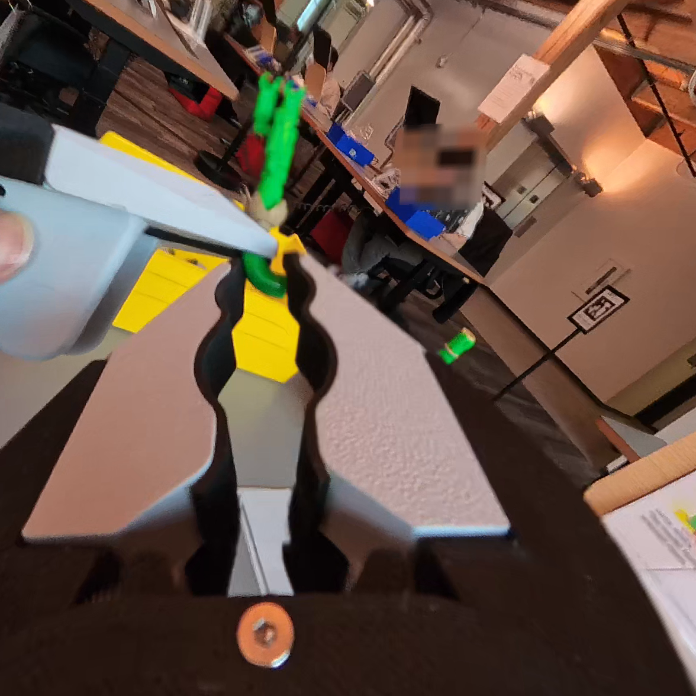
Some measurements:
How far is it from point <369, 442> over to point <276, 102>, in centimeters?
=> 11.1 cm
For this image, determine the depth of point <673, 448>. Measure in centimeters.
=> 50.5 cm
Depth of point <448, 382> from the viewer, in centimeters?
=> 9.4 cm
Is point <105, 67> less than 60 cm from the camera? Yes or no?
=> No
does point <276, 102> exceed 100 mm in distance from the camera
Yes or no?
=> Yes
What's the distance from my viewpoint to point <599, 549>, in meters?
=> 0.071 m
